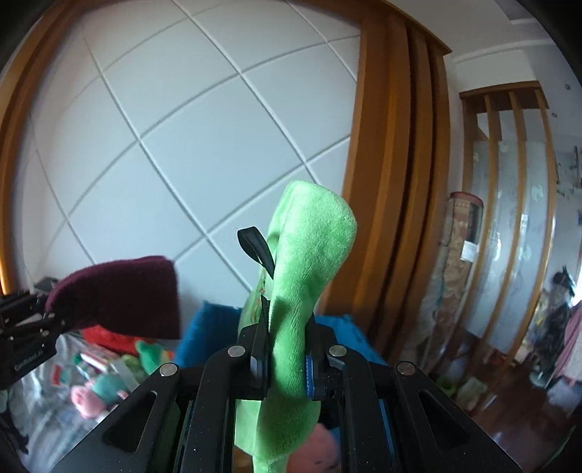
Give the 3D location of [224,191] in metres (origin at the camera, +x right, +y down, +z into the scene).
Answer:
(-0.199, -0.180, 0.683)

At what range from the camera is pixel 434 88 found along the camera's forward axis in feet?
2.135

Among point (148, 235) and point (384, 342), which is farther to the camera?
point (384, 342)

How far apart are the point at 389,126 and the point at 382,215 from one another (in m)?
0.328

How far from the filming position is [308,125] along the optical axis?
701 millimetres

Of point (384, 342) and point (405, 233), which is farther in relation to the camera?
point (384, 342)

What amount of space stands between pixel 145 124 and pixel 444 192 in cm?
116.3

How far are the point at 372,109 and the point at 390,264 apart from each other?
1.868 ft

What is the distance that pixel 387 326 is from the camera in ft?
2.676

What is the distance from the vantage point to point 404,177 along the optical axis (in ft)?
2.226

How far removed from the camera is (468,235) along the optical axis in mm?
810

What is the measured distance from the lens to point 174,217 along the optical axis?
0.657 meters

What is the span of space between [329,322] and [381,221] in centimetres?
36.6

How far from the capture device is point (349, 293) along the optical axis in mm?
765

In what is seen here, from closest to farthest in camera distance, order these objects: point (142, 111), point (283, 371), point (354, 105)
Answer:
point (283, 371)
point (142, 111)
point (354, 105)

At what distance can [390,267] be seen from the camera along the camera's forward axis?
779mm

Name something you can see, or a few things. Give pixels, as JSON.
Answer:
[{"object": "maroon cloth", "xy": [120, 295]}]

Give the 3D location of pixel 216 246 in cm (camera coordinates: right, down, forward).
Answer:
(-23.0, -0.5, 71.5)
